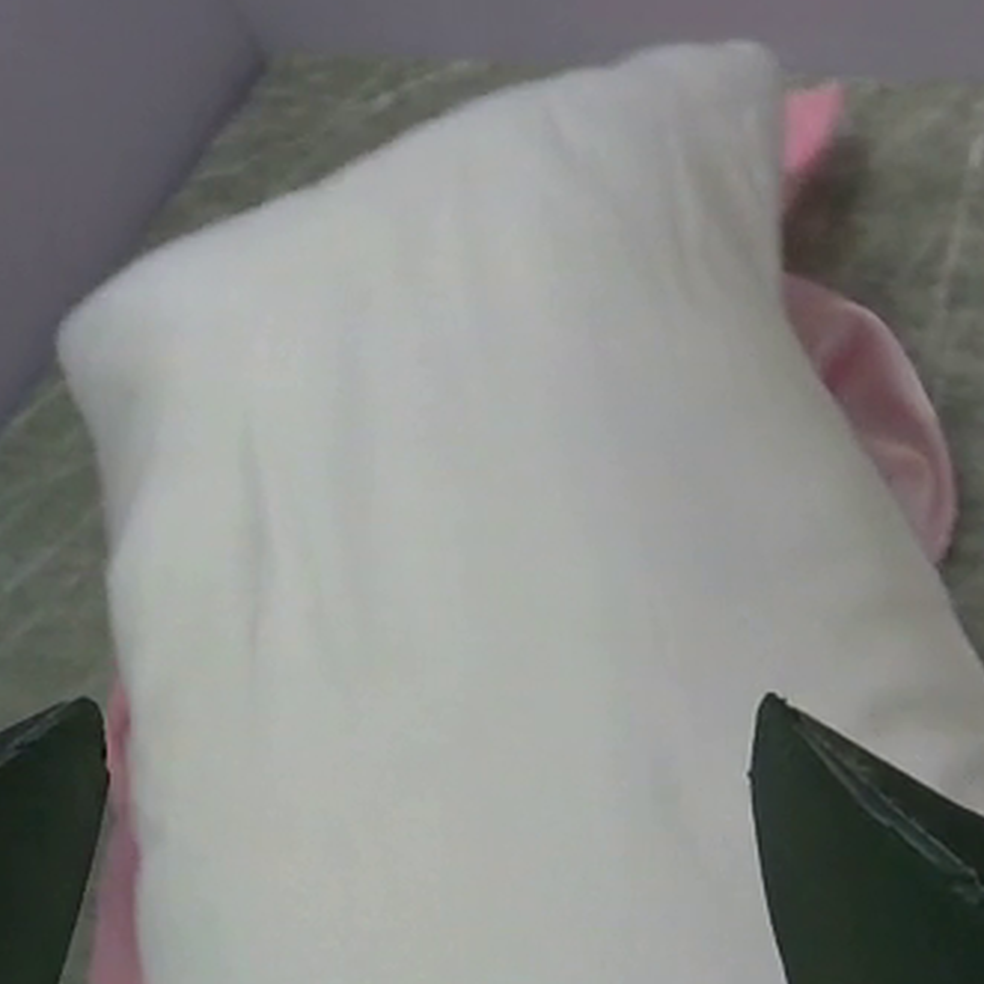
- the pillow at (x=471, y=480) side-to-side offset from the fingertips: Right by 0.6 centimetres
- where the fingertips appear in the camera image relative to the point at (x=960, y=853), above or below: Above
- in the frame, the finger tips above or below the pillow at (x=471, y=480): Below
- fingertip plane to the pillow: 17.7 centimetres
